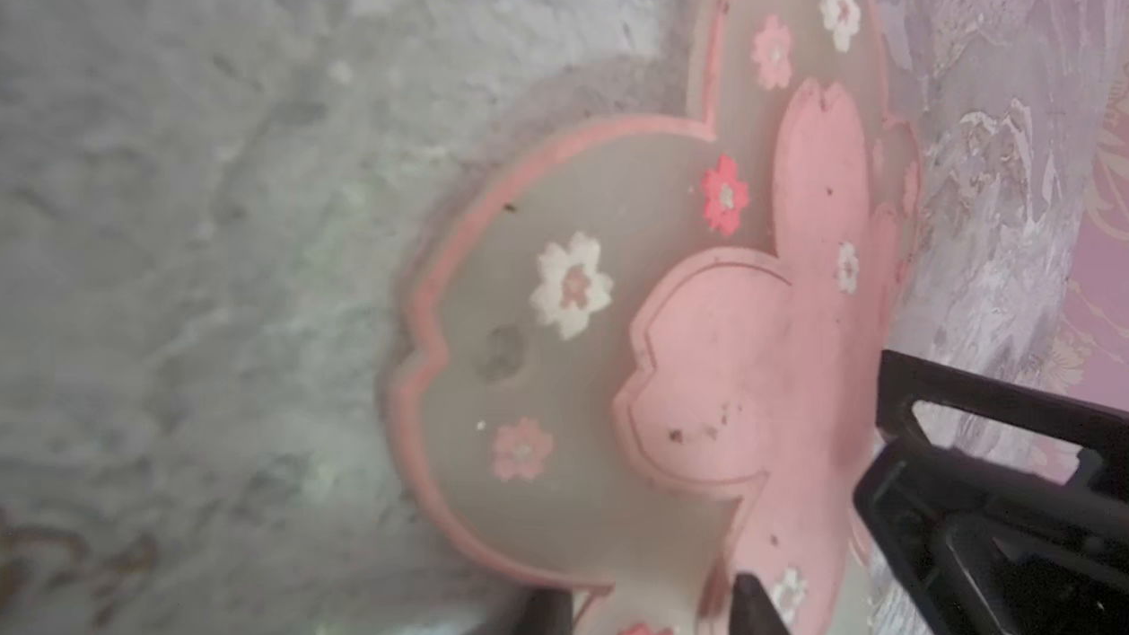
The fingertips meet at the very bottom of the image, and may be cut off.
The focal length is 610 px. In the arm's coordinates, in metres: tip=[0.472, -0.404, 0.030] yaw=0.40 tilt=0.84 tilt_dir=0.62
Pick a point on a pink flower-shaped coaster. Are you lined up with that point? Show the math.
Pink flower-shaped coaster: pixel (632, 396)
Spot straight below the gripper: (599, 572)
Offset right in the picture ≈ 0.007 m
Offset up in the picture ≈ 0.027 m
Picture right, in the arm's axes = (cos(yaw), sin(yaw)) = (cos(0.40), sin(0.40)) = (0.921, 0.389)
Picture up, in the arm's axes = (-sin(yaw), cos(yaw)) = (-0.389, 0.921)
Move = offset right · picture right + offset up · picture up = 0.007 · (0.921, 0.389) + 0.027 · (-0.389, 0.921) = (-0.004, 0.028) m
Target = tip + move = (0.472, -0.404) + (-0.004, 0.028) = (0.468, -0.376) m
Length of the move = √((-0.004)² + 0.028²) = 0.028 m
Lined up (within 0.02 m)? 0.028 ≥ 0.02, so no
